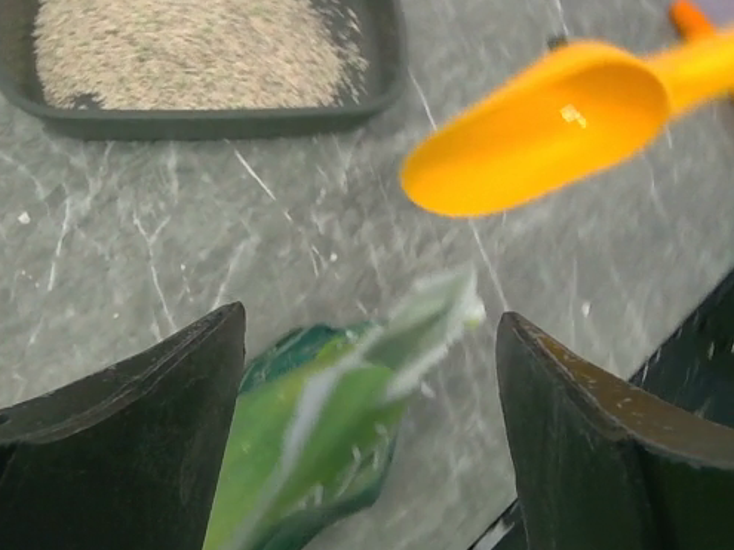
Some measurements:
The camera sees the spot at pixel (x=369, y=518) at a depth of 18 inches.
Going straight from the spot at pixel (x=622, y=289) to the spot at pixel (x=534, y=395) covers 20 inches.
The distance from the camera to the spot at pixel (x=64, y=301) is 19 inches.
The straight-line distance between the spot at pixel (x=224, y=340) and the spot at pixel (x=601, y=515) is 3 inches.
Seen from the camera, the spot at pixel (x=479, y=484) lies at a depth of 19 inches.
